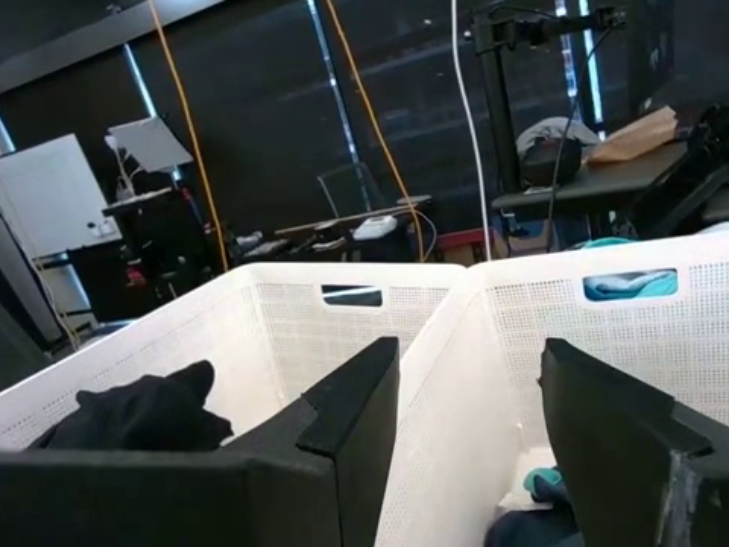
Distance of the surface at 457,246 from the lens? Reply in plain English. Seen from the camera, the surface at 457,246 lies at a depth of 336.6cm.
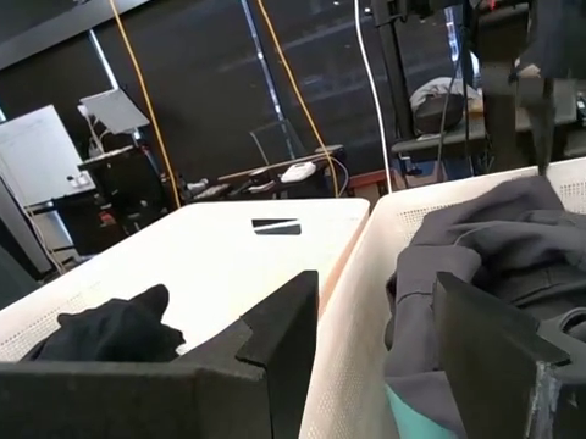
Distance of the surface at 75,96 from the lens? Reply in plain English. Seen from the camera, the surface at 75,96 lies at a depth of 373.8cm.
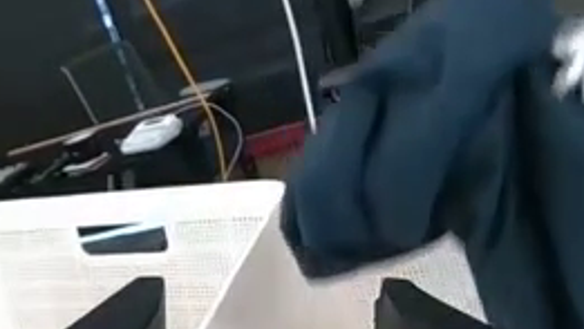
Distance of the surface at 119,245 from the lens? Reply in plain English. Seen from the camera, the surface at 119,245 lies at a depth of 57.8cm.
